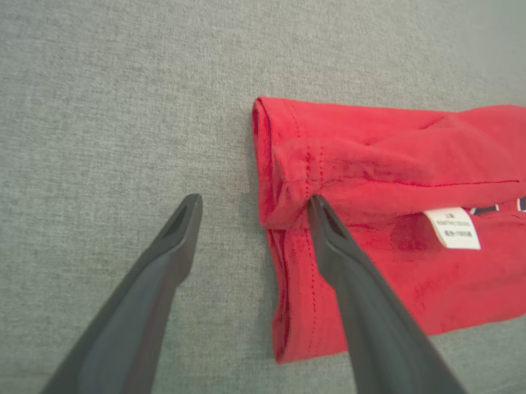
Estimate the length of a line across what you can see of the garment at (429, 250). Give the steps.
True size ≈ 13.2 cm
Endpoints: (425, 110), (432, 334)
Size in the image = √((432 − 425)² + (334 − 110)²) = 224 px
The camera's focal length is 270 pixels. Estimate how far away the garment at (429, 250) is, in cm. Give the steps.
Depth = focal length × true size ÷ size in the image = 270 × 13.2 ÷ 224 = 15.9 cm
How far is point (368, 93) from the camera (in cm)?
17.1
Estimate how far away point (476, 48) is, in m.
0.222
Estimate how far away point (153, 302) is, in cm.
6.7
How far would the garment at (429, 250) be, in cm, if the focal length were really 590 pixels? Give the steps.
Depth = focal length × true size ÷ size in the image = 590 × 13.2 ÷ 224 = 34.8 cm
